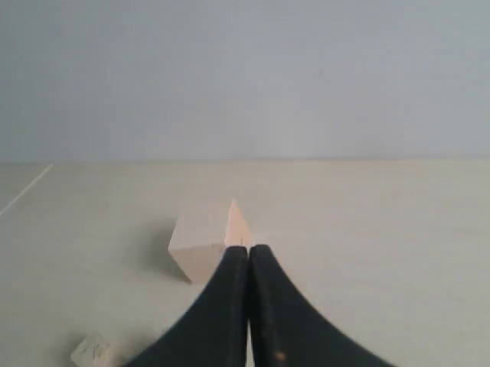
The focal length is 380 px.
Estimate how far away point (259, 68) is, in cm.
57.6
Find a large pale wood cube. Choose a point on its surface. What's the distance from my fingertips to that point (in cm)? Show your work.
Where the fingertips would meet: at (248, 273), depth ≈ 12.0 cm
Large pale wood cube: at (208, 227), depth ≈ 51.0 cm
Forward = object depth - fingertip depth = 51.0 - 12.0 = 39.0 cm
Right of the fingertips ≈ -4.9 cm
Down from the fingertips ≈ 4.7 cm
Total distance = sqrt(forward^2 + right^2 + down^2) = sqrt(39.0^2 + (-4.9)^2 + 4.7^2) = 39.6 cm
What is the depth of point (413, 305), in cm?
42.4
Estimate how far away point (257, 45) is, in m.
0.552
